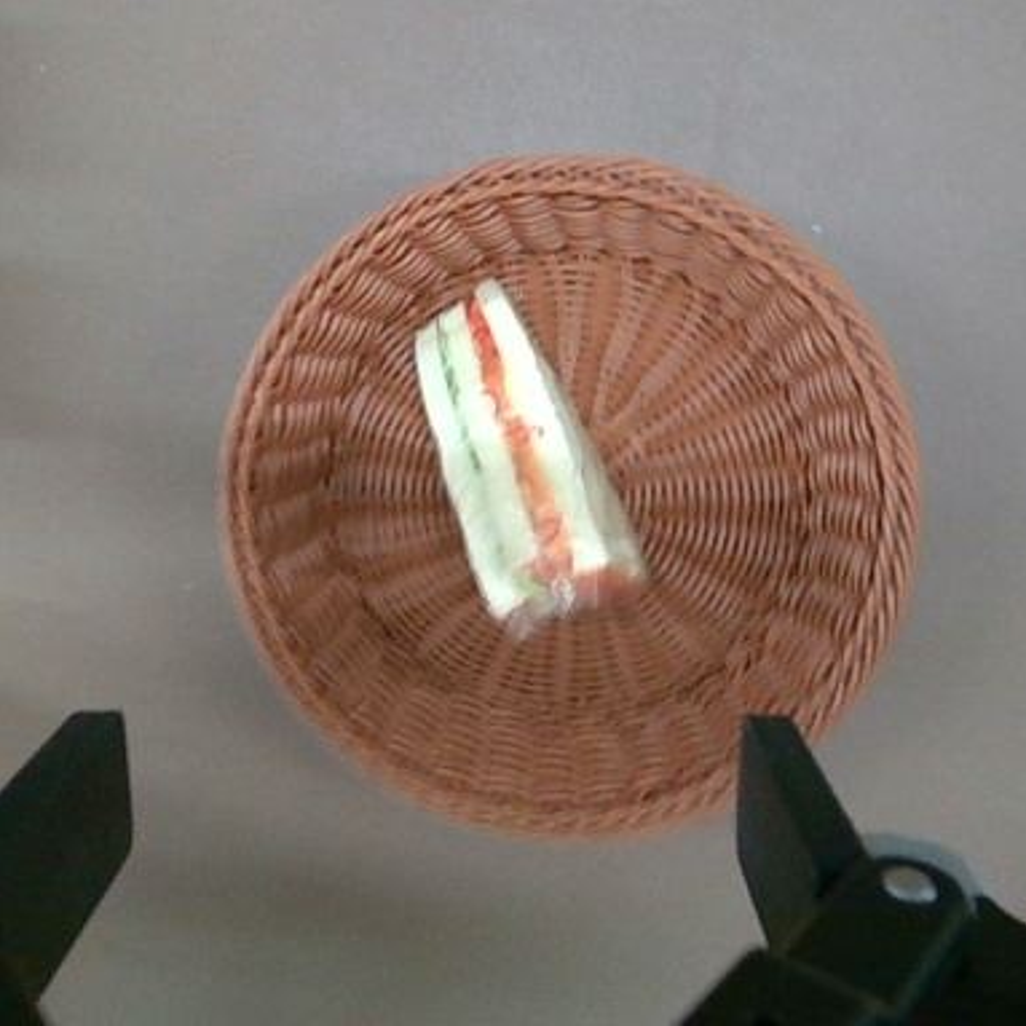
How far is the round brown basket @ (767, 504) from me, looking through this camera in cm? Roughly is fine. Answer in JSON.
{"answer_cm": 48}
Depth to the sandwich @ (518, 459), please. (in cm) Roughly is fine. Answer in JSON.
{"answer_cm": 39}
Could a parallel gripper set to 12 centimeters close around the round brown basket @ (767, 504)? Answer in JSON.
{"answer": false}
